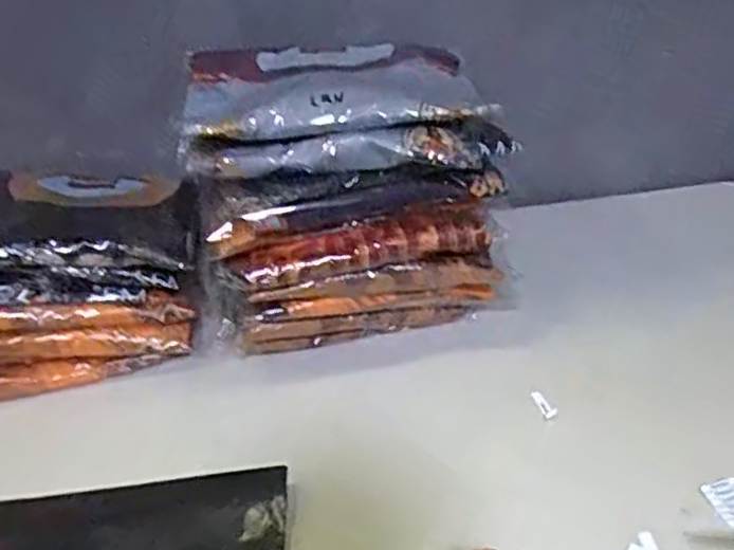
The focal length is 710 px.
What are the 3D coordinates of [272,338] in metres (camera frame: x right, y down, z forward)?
(-0.080, 0.054, 0.598)

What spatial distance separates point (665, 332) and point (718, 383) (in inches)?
2.50

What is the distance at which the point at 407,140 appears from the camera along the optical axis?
20.12 inches

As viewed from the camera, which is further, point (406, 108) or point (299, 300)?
point (299, 300)

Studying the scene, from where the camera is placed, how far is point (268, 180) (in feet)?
1.698

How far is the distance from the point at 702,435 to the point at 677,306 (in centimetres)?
12.9

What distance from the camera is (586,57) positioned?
73.6 centimetres

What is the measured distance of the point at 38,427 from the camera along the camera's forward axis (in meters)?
0.598

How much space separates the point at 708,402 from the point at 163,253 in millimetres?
483

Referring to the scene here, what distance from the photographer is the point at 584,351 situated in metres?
0.654

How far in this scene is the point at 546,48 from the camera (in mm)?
744

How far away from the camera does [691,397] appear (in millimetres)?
619

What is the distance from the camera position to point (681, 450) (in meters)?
0.600

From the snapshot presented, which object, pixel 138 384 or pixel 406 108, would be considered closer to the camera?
pixel 406 108

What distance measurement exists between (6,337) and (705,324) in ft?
2.001

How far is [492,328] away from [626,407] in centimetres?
13.5

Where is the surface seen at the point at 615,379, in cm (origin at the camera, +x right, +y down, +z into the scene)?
(22.4, 9.4, 64.0)

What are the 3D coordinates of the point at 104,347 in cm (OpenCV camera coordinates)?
(-22.2, 6.1, 60.0)

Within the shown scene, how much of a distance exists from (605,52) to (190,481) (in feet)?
1.885

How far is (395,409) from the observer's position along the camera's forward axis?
64.3 centimetres

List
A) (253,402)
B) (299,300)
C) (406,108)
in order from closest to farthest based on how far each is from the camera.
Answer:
(406,108) → (299,300) → (253,402)

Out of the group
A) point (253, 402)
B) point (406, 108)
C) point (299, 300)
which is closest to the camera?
point (406, 108)
